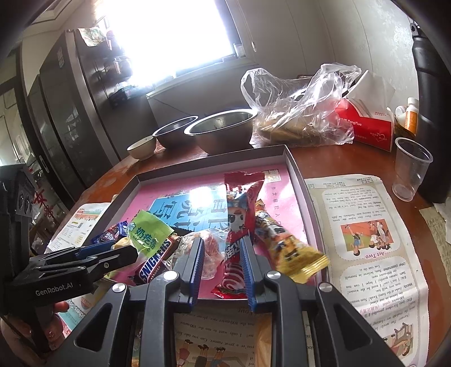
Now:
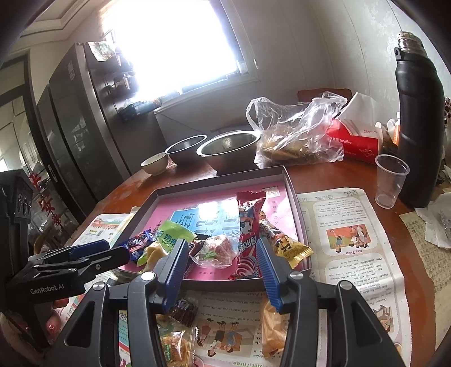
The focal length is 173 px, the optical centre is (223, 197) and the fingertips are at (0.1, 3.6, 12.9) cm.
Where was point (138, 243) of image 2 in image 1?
[109, 238]
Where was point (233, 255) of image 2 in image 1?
[218, 260]
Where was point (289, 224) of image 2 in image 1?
[294, 217]
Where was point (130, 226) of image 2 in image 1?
[104, 217]
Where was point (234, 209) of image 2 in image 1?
[223, 195]
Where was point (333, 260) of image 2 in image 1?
[350, 267]
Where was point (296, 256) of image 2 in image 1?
[304, 267]
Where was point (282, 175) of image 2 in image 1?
[284, 156]
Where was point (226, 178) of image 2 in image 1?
[216, 159]
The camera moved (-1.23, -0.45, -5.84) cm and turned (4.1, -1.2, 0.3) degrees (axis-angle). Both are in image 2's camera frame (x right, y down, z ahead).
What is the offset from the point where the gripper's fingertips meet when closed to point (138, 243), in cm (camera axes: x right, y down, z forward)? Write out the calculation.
Same point in image 1: (109, 238)
Lens distortion: too large to triangulate
Estimated depth ≈ 25.6 cm
Right of the camera ≈ -14.2 cm
Down from the camera ≈ 7.6 cm
Offset = (right, down, depth) - fingertips = (-14.2, 7.6, 25.6) - (0.1, 3.6, 12.9) = (-14.3, 4.0, 12.7) cm
Is that point where the fingertips would close? no
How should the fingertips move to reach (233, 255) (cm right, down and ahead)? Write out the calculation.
Same point in image 1: (218, 260)
Lens distortion: small
With the camera's turn undone = (218, 260) rotated by (-4.1, 1.2, -0.3) degrees = (222, 274)
Disparity in y = 274 - 255 = 19 px
Pixels from centre = 274 - 197 = 77 px
Depth = (focal length × move down - pixels from centre × move ahead) / disparity = (173 × (-0.45) - 77 × (-5.84)) / 19 = (-77.85 - (-449.68)) / 19 = 371.83 / 19 = 19.6 cm
Right of the camera ≈ 1.1 cm
Down from the camera ≈ 6.8 cm
Offset = (right, down, depth) - fingertips = (1.1, 6.8, 19.6) - (0.1, 3.6, 12.9) = (1.0, 3.2, 6.7) cm
Is that point where the fingertips would close? no
